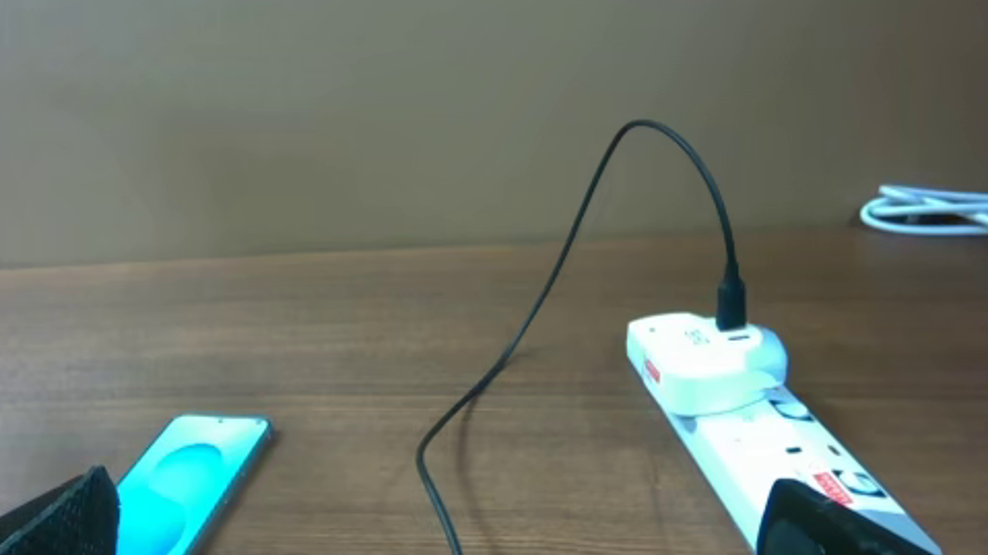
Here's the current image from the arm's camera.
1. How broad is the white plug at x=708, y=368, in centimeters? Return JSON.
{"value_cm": 5.2}
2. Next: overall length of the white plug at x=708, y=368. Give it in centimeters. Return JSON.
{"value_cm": 7.7}
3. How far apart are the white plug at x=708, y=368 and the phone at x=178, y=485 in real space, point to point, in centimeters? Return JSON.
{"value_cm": 29.0}
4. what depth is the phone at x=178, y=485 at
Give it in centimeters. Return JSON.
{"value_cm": 36.6}
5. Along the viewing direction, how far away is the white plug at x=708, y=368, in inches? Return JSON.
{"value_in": 13.4}
